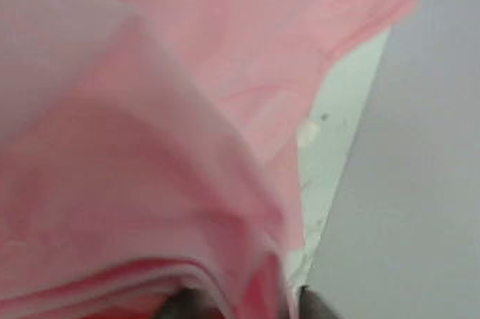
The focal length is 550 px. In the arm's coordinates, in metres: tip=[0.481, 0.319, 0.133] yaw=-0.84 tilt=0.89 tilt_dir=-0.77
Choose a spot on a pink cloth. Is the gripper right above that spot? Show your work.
Pink cloth: pixel (19, 172)
Where the gripper would land: (243, 301)
Gap right in the picture ≈ -0.014 m
Gap up in the picture ≈ 0.016 m
Picture right, in the arm's axes = (cos(yaw), sin(yaw)) = (cos(-0.84), sin(-0.84)) = (0.667, -0.745)
Picture up, in the arm's axes = (-sin(yaw), cos(yaw)) = (0.745, 0.667)
Move = gap right * picture right + gap up * picture up = -0.014 * (0.667, -0.745) + 0.016 * (0.745, 0.667) = (0.003, 0.021) m
Target = tip + move = (0.481, 0.319) + (0.003, 0.021) = (0.484, 0.340) m
Distance to move = sqrt(0.003^2 + 0.021^2) = 0.021 m
Lined up (within 0.02 m)? 0.021 >= 0.02, so no
